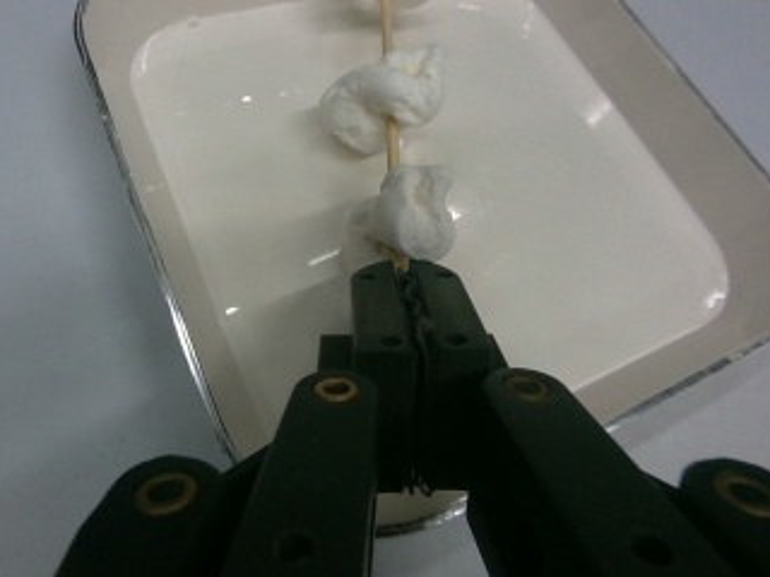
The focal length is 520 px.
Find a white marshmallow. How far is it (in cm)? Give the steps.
Location: (395, 87)
Opposite edges: (369, 65), (406, 125)
Span in the image = √((406 - 369)² + (125 - 65)²) = 70 px
Actual span ≈ 1.4 cm
Depth = focal length × actual span / span in the image = 520 × 1.4 / 70 = 10.4 cm
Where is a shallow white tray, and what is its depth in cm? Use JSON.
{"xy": [629, 258], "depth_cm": 13.8}
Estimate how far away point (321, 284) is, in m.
0.120
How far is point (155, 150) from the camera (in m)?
0.127
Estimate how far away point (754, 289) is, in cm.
13.2
